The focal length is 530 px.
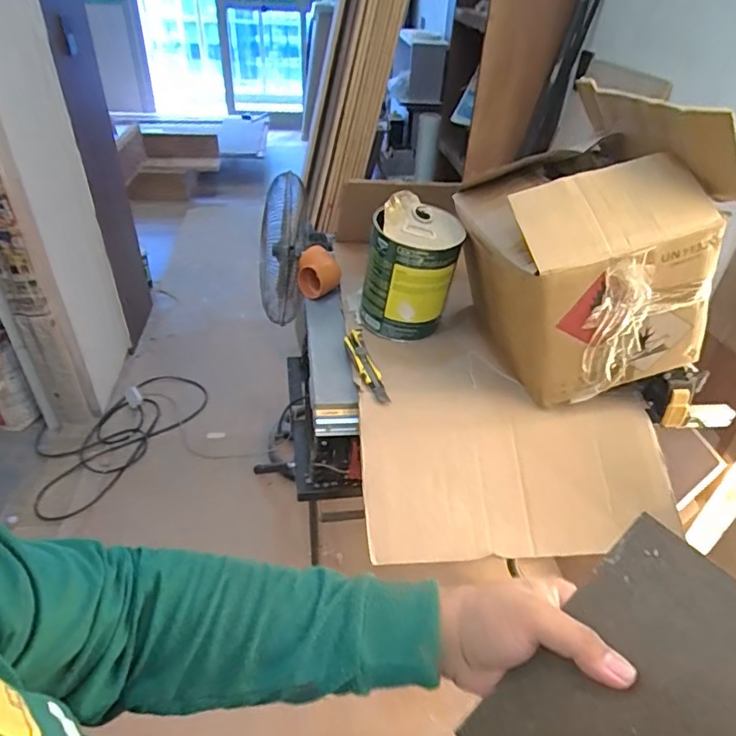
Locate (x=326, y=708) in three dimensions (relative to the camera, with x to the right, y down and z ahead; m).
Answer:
(-0.093, 0.759, 1.186)

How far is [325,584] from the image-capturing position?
373mm

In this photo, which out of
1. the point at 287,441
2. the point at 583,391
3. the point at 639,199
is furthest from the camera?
the point at 287,441

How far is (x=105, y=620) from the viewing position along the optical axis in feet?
1.07

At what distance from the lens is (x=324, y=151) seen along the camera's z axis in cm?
234.3

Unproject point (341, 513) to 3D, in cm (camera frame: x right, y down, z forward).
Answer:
(-6.5, 36.2, 132.2)

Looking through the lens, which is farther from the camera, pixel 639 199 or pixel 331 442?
pixel 331 442

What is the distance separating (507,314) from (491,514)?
12.30 inches

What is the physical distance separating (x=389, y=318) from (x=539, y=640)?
0.69 m

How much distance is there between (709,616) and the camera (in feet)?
1.01

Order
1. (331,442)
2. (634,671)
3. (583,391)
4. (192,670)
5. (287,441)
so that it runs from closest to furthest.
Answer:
(634,671), (192,670), (583,391), (331,442), (287,441)

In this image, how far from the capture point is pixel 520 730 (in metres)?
0.34

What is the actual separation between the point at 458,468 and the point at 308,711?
0.76 m

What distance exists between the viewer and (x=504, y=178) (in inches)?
35.46

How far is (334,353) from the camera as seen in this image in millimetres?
937

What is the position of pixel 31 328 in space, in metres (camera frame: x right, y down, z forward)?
(-1.103, -0.128, 1.742)

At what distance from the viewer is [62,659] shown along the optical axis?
0.962 feet

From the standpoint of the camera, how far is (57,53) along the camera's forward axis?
2078 millimetres

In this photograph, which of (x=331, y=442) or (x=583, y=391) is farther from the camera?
(x=331, y=442)

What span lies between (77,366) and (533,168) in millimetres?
1708

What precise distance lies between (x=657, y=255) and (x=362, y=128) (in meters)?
1.80

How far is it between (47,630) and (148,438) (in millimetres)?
1772

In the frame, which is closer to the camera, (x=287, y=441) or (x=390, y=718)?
(x=390, y=718)
